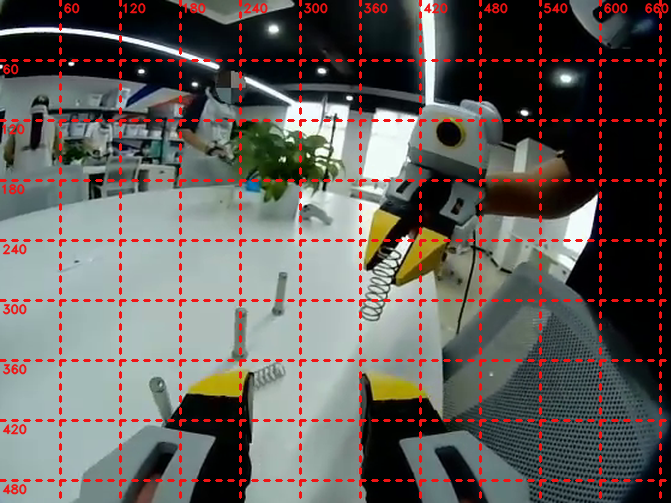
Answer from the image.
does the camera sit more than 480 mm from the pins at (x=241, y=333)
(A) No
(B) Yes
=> (A) No
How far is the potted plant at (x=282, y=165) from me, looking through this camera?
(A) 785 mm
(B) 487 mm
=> (A) 785 mm
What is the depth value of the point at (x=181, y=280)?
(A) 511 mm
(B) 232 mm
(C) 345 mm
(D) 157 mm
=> (C) 345 mm
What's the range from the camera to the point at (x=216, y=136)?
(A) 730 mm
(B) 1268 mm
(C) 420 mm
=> (B) 1268 mm
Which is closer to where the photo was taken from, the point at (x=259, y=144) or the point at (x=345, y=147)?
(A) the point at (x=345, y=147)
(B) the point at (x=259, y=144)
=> (B) the point at (x=259, y=144)
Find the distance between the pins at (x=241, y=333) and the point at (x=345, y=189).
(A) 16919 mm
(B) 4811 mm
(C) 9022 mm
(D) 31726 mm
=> (B) 4811 mm
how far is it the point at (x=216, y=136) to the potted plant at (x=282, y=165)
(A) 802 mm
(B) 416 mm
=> (A) 802 mm
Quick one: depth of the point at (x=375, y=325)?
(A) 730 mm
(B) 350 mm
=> (B) 350 mm
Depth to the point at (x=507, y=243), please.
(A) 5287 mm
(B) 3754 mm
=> (B) 3754 mm
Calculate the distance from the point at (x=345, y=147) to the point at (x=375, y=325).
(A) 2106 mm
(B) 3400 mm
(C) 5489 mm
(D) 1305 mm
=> (C) 5489 mm
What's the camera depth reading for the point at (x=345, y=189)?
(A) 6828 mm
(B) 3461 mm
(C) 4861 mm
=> (C) 4861 mm
